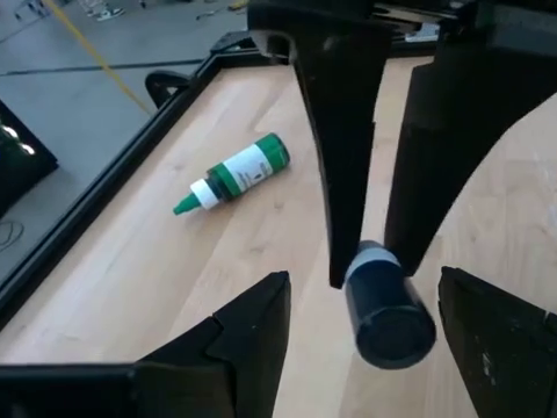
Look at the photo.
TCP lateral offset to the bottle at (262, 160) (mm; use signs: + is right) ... -71
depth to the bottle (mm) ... 354
